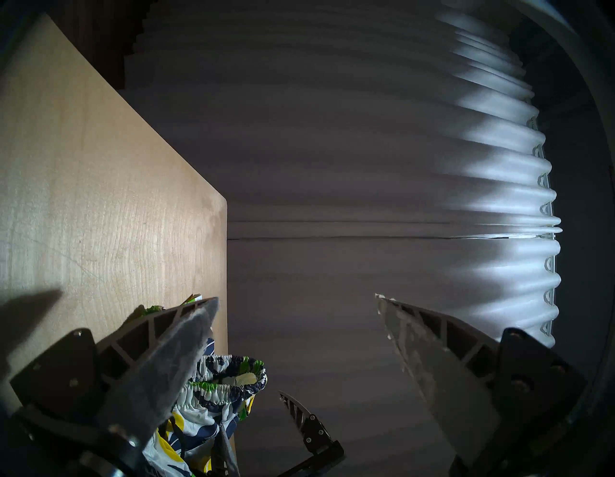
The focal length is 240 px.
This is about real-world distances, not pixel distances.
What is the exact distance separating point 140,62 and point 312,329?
1.63m

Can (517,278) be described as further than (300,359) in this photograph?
Yes

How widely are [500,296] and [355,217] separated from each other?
3.389 feet

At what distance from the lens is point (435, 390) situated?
0.219ft

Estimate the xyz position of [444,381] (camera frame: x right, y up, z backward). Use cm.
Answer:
(4.3, -4.4, -6.3)

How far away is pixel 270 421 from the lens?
1011mm

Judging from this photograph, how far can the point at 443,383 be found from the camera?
2.49 inches

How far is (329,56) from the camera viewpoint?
1141 mm

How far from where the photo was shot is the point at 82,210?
13.6 cm

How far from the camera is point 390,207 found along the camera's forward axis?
1145 mm

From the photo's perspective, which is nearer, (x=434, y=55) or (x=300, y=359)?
(x=300, y=359)

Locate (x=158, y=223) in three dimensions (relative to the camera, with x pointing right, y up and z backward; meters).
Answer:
(-0.158, 0.015, -0.246)

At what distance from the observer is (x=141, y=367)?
2.18 inches

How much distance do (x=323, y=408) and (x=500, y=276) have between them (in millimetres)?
1241

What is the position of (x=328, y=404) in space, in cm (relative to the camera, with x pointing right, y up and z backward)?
(12.3, -80.3, -104.6)

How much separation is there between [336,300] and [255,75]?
3.832 feet

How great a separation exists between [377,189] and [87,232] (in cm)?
114.7

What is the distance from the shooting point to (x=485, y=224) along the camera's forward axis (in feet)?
4.00

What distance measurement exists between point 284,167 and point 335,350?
0.89 metres

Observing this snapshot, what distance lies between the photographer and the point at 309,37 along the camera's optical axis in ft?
3.73
